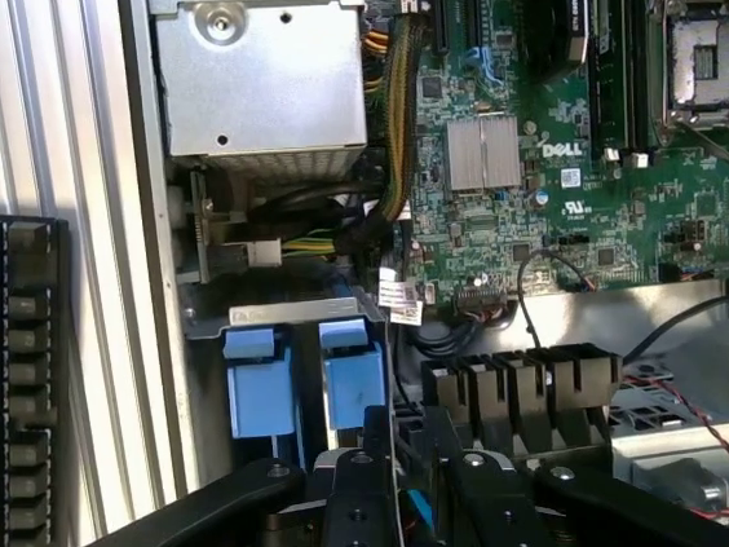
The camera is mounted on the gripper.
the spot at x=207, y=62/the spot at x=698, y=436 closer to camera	The spot at x=207, y=62
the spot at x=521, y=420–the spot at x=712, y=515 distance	8.5 centimeters
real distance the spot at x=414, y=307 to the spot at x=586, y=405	10.3 centimeters
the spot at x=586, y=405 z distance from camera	26.2 centimeters
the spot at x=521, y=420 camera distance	25.8 centimeters
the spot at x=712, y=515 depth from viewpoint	19.9 centimeters
